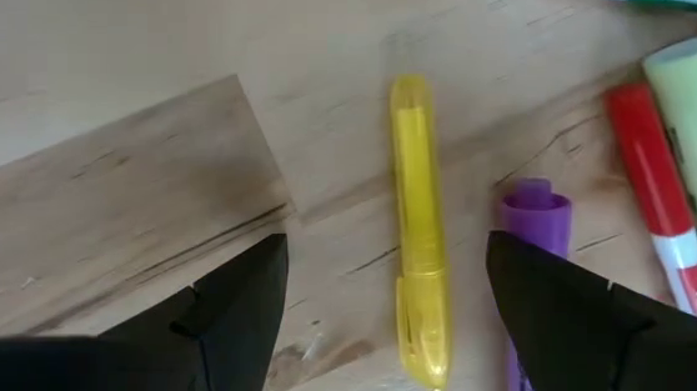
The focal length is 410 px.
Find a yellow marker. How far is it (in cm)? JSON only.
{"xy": [419, 221], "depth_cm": 11.0}
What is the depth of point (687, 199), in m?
0.120
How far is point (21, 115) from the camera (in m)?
0.094
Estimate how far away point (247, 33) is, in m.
0.100
